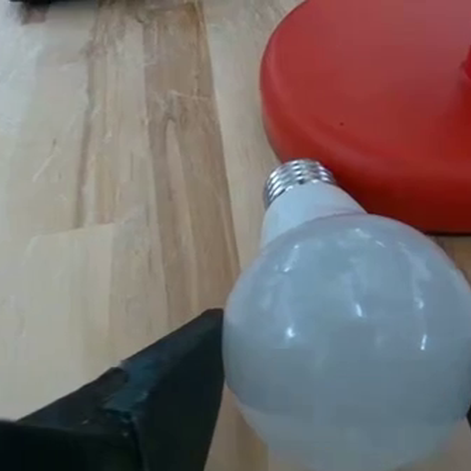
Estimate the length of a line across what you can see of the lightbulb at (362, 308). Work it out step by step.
True span ≈ 5.4 cm
Edge pixels: (310, 469), (392, 220)
Apparent span = √((392 − 310)² + (469 − 220)²) = 262 px
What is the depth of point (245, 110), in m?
0.20
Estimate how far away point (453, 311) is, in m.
0.09
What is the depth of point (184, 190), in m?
0.18
